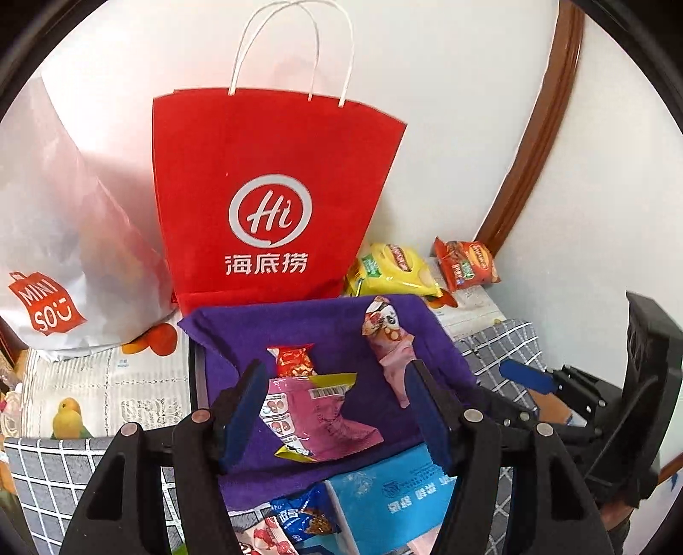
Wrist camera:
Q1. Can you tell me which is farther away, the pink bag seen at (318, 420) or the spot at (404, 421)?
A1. the spot at (404, 421)

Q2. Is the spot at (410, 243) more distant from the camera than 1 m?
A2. no

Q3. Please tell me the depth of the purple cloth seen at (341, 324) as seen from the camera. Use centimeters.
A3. about 36.0 cm

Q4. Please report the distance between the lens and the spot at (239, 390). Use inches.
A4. about 3.4 in

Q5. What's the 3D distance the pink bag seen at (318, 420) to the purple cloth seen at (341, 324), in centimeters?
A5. about 16.7 cm

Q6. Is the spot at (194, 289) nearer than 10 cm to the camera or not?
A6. no

